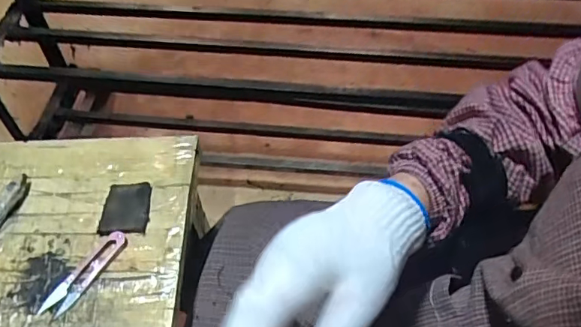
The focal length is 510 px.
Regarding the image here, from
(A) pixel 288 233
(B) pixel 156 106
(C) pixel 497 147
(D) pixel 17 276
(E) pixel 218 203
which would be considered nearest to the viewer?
(A) pixel 288 233

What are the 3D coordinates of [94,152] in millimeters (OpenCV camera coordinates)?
(-229, -13, 603)

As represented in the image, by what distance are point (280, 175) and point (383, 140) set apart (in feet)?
0.809

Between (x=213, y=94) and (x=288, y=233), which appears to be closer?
(x=288, y=233)

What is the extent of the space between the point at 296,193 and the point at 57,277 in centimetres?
75.0

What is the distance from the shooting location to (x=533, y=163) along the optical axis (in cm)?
38.1

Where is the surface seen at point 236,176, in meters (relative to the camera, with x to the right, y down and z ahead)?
(-0.127, 0.031, 1.197)

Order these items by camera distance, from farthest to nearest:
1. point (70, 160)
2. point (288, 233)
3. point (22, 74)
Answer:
point (22, 74) > point (70, 160) > point (288, 233)

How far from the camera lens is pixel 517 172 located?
0.389 m

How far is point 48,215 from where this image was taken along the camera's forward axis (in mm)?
556

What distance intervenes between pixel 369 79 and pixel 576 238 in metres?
1.102

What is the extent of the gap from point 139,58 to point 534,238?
1.067 metres

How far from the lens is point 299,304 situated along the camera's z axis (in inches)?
12.17

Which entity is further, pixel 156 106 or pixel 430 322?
pixel 156 106

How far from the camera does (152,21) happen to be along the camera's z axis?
3.432 ft

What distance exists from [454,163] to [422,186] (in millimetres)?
27

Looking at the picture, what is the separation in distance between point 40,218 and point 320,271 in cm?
37.7

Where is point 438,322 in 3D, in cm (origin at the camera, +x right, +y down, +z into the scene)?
(11.5, 12.3, 39.8)

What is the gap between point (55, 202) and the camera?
1.860 feet

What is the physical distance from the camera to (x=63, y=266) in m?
0.519

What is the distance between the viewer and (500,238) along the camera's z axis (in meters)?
0.437

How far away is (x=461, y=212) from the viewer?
0.371 metres

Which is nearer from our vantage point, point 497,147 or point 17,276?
point 497,147
